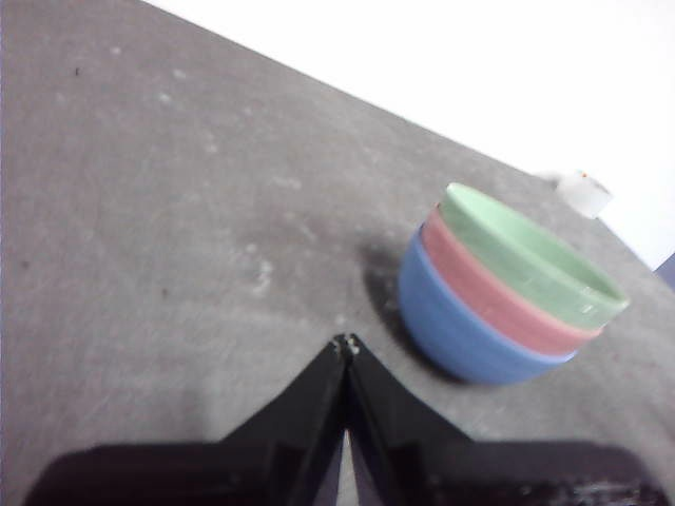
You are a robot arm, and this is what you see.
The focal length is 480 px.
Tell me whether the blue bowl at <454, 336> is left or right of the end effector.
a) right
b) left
a
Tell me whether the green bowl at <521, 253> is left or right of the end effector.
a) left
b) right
b
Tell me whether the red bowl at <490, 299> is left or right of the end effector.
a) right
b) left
a
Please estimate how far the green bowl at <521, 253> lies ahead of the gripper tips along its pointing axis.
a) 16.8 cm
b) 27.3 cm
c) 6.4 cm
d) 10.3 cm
a
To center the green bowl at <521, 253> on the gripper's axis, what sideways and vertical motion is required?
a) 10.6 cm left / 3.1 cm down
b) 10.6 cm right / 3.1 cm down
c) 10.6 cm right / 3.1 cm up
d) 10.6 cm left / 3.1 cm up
b
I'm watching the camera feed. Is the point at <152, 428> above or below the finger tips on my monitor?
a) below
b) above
a
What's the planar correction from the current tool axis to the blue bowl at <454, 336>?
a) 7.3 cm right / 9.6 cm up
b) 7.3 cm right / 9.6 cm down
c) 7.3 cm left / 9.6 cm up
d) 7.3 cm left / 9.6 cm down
b
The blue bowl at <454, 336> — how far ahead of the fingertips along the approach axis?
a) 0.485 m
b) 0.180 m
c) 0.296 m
b
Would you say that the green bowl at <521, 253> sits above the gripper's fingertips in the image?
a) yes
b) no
a
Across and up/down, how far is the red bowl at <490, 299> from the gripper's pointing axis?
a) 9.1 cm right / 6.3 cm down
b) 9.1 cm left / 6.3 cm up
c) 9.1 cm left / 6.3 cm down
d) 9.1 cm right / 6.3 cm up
a
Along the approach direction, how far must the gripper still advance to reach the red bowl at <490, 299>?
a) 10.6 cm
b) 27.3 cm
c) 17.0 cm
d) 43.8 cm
c
